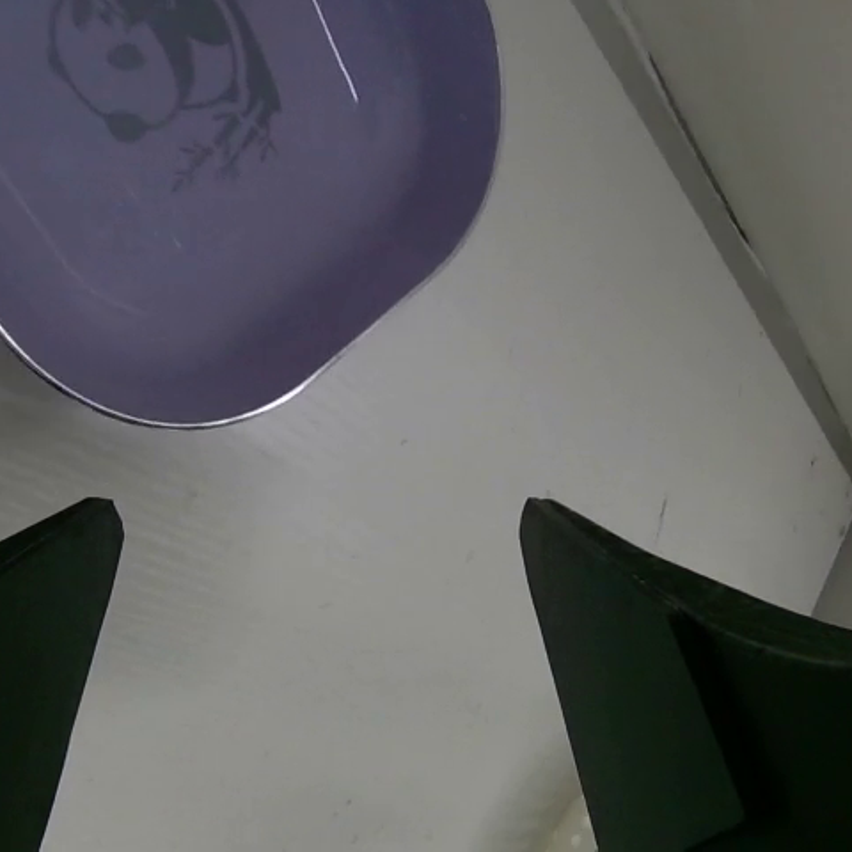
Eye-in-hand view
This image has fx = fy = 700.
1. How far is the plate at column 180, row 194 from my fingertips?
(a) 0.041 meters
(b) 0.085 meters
(b)
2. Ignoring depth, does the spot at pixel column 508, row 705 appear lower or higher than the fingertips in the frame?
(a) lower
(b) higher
(a)
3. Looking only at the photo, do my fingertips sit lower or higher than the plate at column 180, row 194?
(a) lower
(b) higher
(a)
